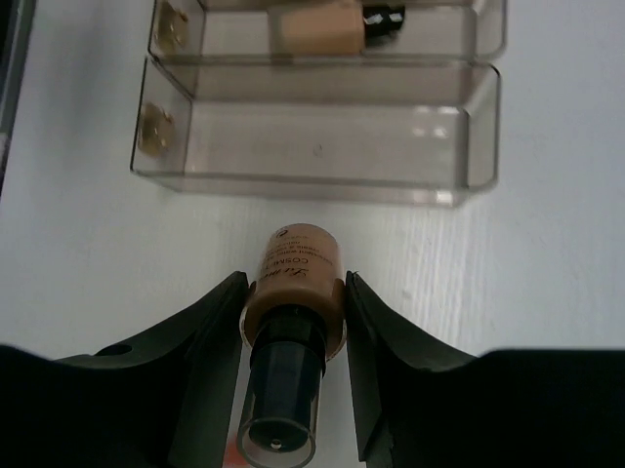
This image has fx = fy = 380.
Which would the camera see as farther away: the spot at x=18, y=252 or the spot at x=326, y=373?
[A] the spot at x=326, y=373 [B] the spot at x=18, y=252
[B]
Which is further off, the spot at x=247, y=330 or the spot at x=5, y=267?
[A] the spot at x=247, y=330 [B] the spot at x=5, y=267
[B]
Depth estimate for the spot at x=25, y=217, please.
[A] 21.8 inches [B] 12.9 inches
[B]
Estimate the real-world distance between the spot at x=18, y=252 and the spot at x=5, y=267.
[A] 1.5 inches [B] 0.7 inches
[B]
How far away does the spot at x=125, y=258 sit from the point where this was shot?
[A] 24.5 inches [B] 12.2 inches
[B]
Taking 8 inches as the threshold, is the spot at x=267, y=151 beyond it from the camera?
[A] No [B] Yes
[B]
